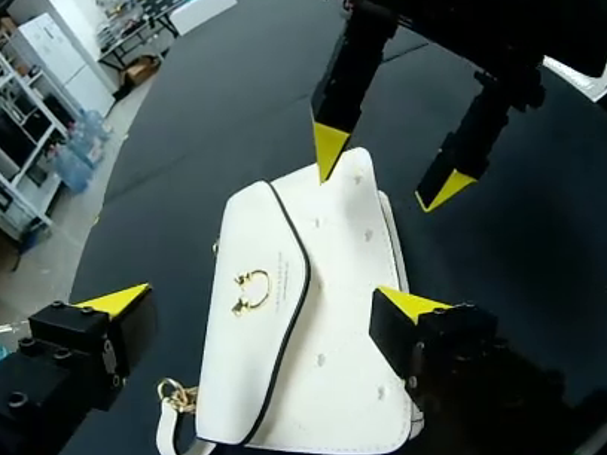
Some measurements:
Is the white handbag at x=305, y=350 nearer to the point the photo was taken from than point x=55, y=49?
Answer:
yes
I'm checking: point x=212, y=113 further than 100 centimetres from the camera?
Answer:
no
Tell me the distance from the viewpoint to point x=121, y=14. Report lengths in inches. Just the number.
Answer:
144.1
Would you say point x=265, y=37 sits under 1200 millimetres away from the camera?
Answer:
yes
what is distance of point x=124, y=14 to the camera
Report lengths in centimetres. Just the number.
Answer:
366.2
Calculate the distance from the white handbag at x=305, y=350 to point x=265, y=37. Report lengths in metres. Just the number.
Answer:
0.712
